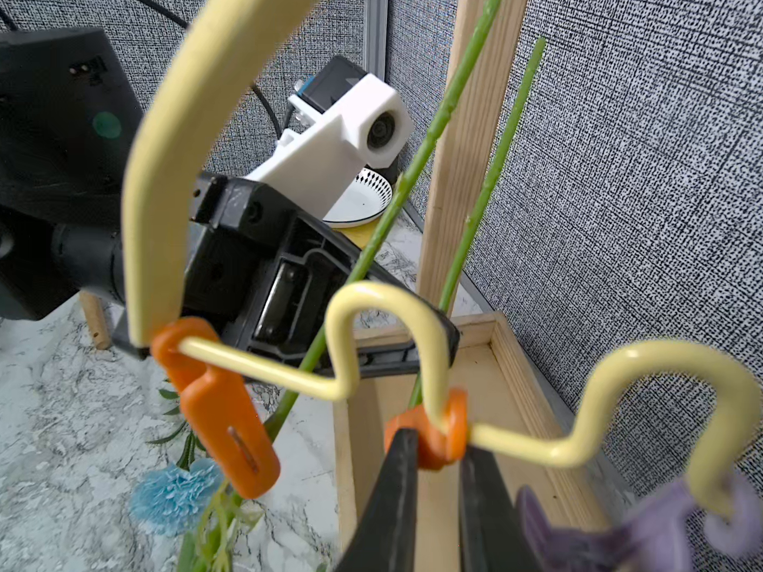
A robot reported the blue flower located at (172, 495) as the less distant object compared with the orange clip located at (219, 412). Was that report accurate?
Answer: No.
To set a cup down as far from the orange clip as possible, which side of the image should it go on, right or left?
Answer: Right.
